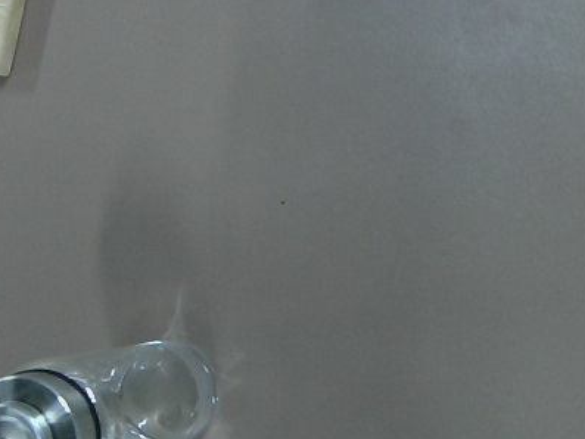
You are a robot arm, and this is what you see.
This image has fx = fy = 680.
Question: I need to know if the spot at (x=439, y=87) is closer than 29 in to the camera.
A: No
B: Yes
Answer: B

Question: Estimate the camera's range to the spot at (x=205, y=255).
A: 8.1 in
B: 16.3 in
Answer: B

Question: Is the spot at (x=510, y=11) less than 34 in away from where the picture was taken?
A: Yes
B: No
Answer: A

Question: Please report the distance between the lens and the spot at (x=422, y=218).
A: 25.4 in
B: 15.6 in
Answer: B

